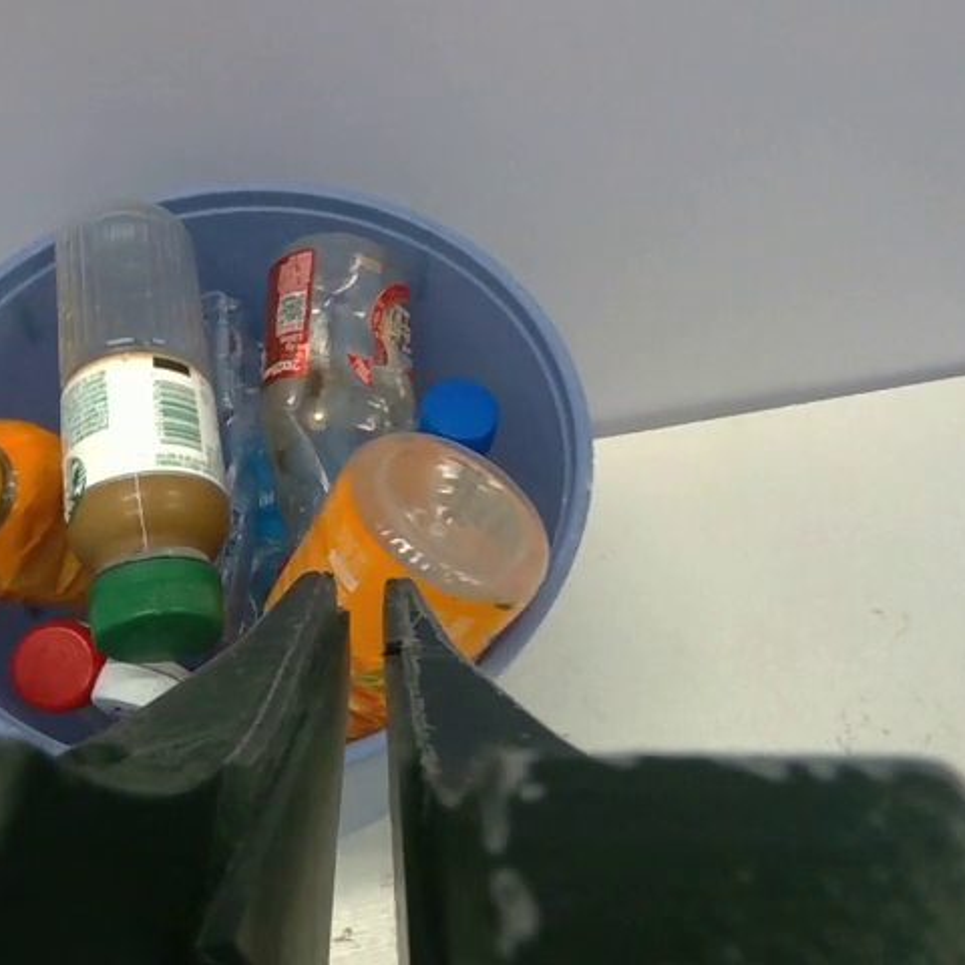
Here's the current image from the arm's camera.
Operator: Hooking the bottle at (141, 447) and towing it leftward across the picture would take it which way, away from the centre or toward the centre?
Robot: away from the centre
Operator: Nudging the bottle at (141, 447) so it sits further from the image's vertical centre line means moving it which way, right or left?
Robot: left
